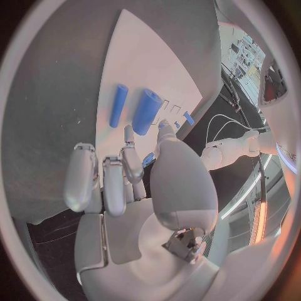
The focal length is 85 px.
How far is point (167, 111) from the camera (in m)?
0.180
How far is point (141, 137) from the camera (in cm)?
22.9
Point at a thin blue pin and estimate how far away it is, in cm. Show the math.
Position in the image: (118, 105)
Endpoints: (112, 126), (123, 85)
Size in pixels = √((123 − 112)² + (126 − 85)²) = 42 px
True size ≈ 4.9 cm
Depth = focal length × true size ÷ size in pixels = 85 × 4.9 ÷ 42 = 9.9 cm
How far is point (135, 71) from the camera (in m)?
0.091
